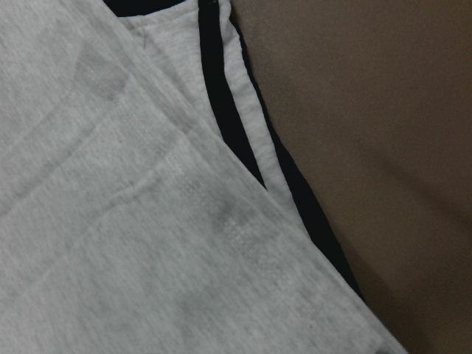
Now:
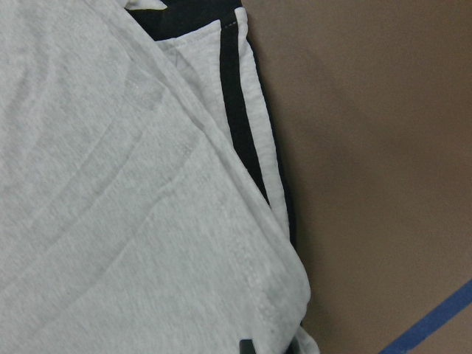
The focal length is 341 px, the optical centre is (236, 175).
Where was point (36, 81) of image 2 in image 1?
out of view
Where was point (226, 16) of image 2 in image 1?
out of view
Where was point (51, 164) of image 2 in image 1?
out of view
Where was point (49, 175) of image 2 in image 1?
out of view
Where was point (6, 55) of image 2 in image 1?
out of view
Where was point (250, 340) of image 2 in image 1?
out of view
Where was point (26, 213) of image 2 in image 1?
out of view
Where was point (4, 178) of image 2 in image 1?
out of view
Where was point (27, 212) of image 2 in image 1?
out of view
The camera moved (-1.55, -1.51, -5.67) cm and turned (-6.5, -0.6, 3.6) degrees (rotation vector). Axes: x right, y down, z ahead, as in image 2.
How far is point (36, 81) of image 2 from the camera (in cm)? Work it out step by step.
Same point in image 1: out of view, so can't triangulate
Estimated depth ~ 25.0 cm
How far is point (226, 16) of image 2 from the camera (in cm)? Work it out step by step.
Same point in image 1: out of view, so can't triangulate
Estimated depth ~ 22.2 cm
